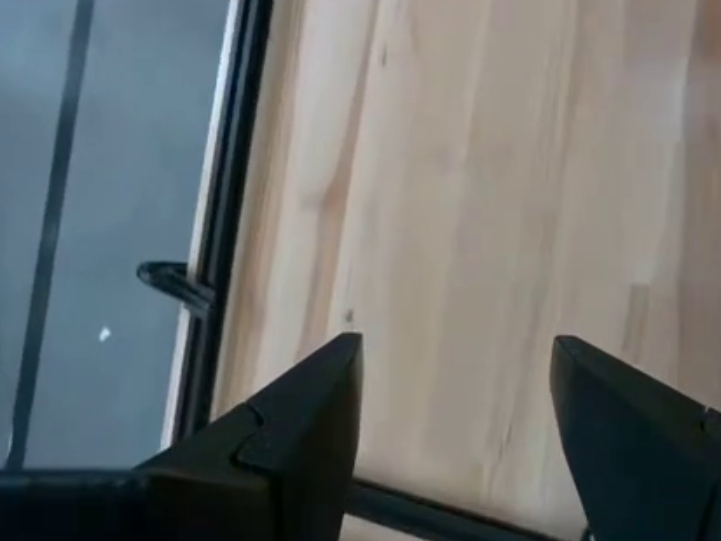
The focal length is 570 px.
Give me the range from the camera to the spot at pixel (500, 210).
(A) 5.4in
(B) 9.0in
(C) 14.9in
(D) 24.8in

(C) 14.9in

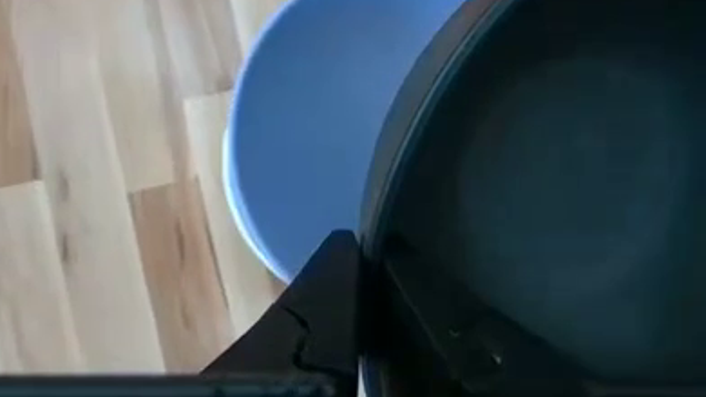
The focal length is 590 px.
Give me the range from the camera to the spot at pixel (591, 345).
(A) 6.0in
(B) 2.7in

(A) 6.0in

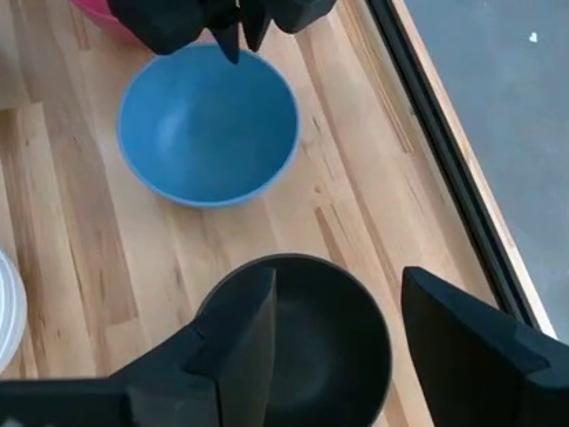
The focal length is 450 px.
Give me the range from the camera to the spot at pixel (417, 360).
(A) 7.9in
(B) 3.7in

(B) 3.7in

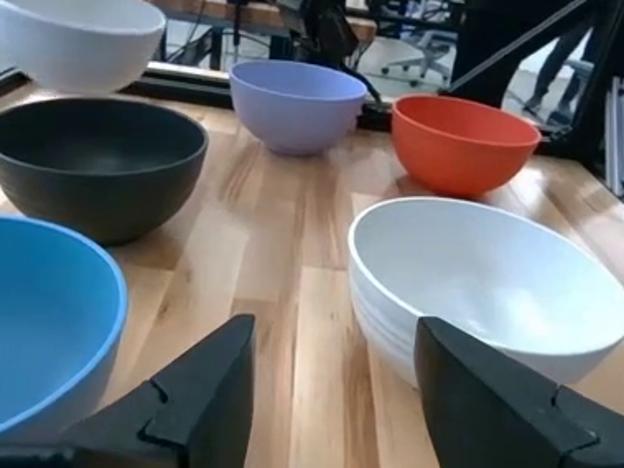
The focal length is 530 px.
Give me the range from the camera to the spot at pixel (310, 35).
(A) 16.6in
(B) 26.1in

(B) 26.1in

